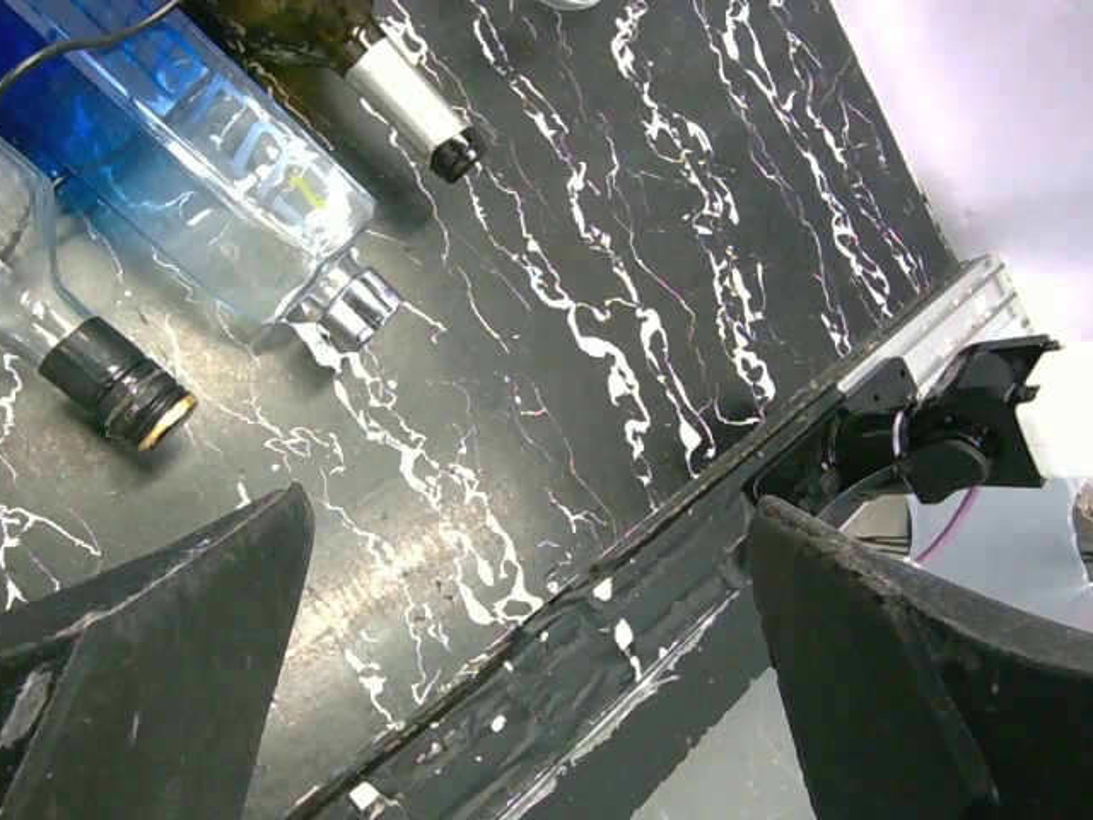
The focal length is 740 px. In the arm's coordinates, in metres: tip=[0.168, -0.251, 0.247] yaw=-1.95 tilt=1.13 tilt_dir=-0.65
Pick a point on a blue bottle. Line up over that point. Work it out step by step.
Blue bottle: pixel (157, 137)
Where the gripper would land: (285, 531)
Gap right in the picture: about -0.072 m
Gap up in the picture: about 0.139 m
Picture right, in the arm's axes = (cos(yaw), sin(yaw)) = (cos(-1.95), sin(-1.95)) = (-0.370, -0.929)
Picture up, in the arm's axes = (-sin(yaw), cos(yaw)) = (0.929, -0.370)
Move = gap right * picture right + gap up * picture up = -0.072 * (-0.370, -0.929) + 0.139 * (0.929, -0.370) = (0.156, 0.015) m
Goal = tip + move = (0.168, -0.251) + (0.156, 0.015) = (0.324, -0.236) m
Length of the move = sqrt(0.156^2 + 0.015^2) = 0.157 m
Already lined up (within 0.02 m)? 0.157 >= 0.02, so no
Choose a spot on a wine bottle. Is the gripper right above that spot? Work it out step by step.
Wine bottle: pixel (339, 50)
Where the gripper would land: (285, 531)
Gap right in the picture: about -0.002 m
Gap up in the picture: about 0.218 m
Picture right, in the arm's axes = (cos(yaw), sin(yaw)) = (cos(-1.95), sin(-1.95)) = (-0.370, -0.929)
Picture up, in the arm's axes = (-sin(yaw), cos(yaw)) = (0.929, -0.370)
Move = gap right * picture right + gap up * picture up = -0.002 * (-0.370, -0.929) + 0.218 * (0.929, -0.370) = (0.203, -0.079) m
Goal = tip + move = (0.168, -0.251) + (0.203, -0.079) = (0.371, -0.330) m
Length of the move = sqrt(0.203^2 + (-0.079)^2) = 0.218 m
Lined up (within 0.02 m)? 0.218 >= 0.02, so no
